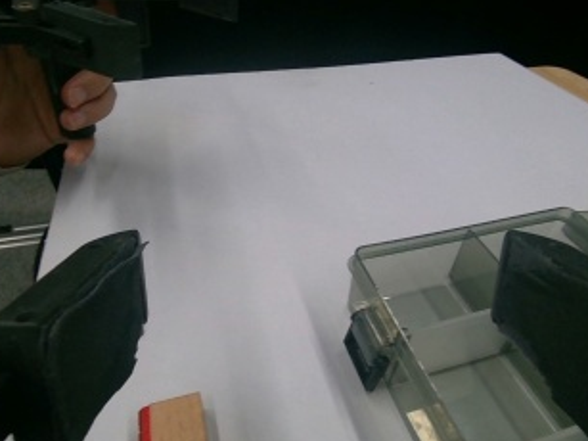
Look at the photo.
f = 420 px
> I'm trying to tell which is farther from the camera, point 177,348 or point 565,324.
point 177,348
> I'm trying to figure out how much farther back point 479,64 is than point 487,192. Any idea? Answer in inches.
7.8 inches
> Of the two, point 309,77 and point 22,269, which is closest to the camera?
point 309,77
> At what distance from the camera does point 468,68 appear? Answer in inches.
19.6 inches
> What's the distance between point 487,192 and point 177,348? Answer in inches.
9.5 inches
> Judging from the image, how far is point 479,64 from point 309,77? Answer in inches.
8.5 inches
